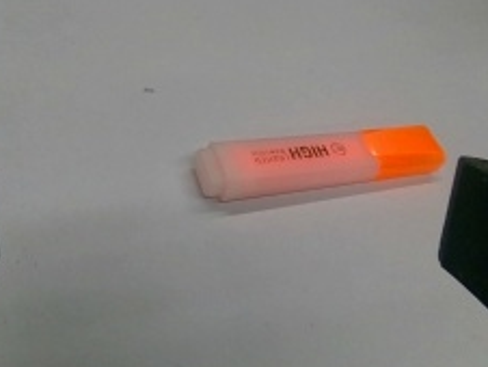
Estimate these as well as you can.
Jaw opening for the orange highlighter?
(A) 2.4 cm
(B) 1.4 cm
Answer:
(A)
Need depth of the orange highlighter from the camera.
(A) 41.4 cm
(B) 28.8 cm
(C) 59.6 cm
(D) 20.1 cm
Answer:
(D)
